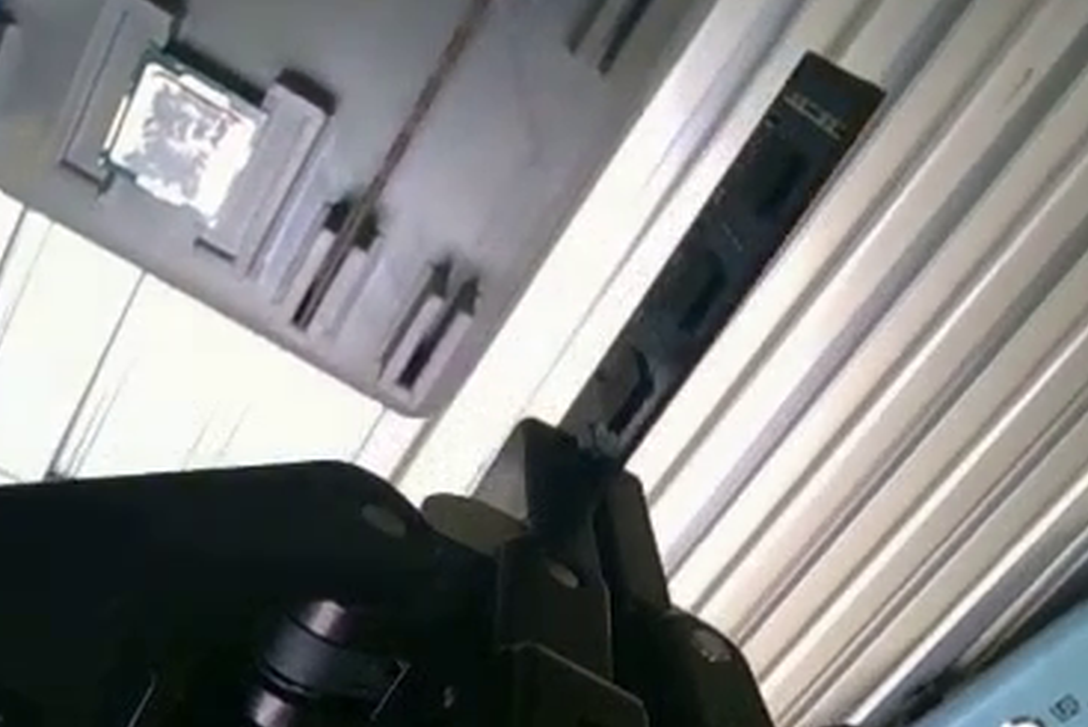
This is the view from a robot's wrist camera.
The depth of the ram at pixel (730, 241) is 5 in.
